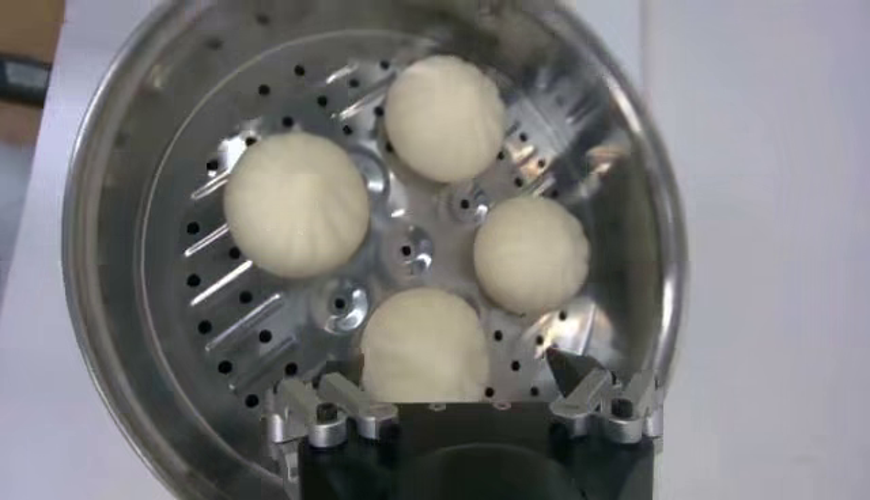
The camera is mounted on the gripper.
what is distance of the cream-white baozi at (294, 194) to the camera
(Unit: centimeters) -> 20.0 cm.
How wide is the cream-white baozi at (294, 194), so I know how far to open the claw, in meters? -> 0.067 m.
